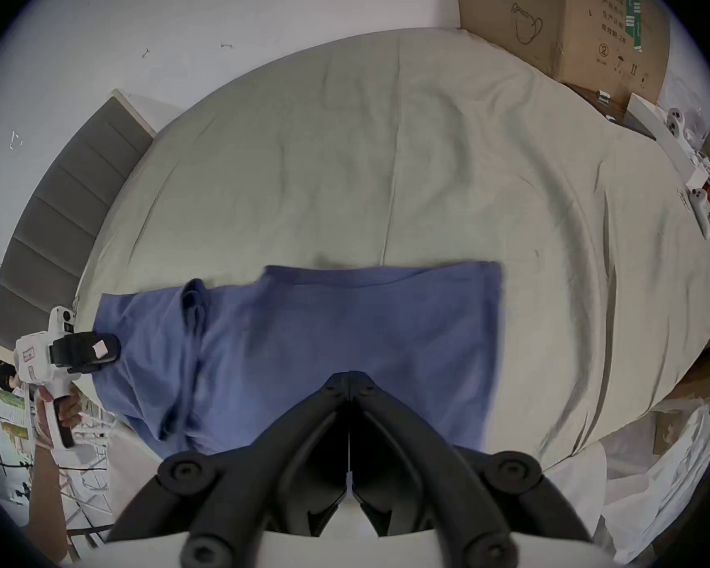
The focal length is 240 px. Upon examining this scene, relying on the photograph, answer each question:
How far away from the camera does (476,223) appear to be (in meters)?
0.19

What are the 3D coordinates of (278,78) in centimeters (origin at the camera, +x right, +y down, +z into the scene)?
(-20.3, -56.0, 45.8)

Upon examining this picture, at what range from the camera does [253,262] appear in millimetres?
227

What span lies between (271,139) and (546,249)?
0.39 meters

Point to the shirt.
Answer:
(335,313)

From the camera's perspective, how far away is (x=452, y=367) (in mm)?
150

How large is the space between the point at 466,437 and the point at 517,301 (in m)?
0.11

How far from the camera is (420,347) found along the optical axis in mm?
160

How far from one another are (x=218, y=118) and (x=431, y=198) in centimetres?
59.7

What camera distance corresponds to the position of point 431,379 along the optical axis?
5.92 inches

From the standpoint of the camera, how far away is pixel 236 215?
0.857 ft

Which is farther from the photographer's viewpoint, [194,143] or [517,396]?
[194,143]

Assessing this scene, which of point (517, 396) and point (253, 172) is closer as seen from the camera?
point (517, 396)

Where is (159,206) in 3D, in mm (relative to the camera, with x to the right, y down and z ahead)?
(-392, -154, 347)

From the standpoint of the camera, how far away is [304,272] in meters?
0.20

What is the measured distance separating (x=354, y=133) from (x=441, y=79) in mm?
225

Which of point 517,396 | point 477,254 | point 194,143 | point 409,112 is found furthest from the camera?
point 194,143

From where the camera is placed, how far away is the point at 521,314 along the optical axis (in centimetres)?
15.3
